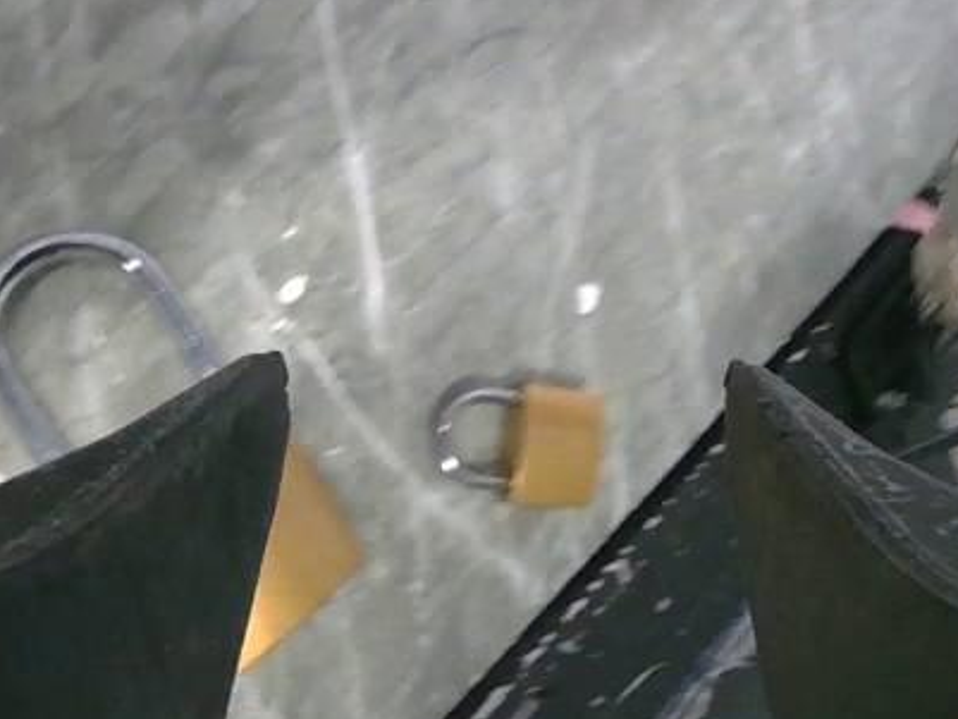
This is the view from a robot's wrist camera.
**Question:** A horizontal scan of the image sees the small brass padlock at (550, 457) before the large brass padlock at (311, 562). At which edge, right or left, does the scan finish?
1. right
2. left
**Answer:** 2

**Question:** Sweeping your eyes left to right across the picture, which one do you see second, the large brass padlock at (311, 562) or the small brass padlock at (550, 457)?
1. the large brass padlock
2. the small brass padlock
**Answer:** 2

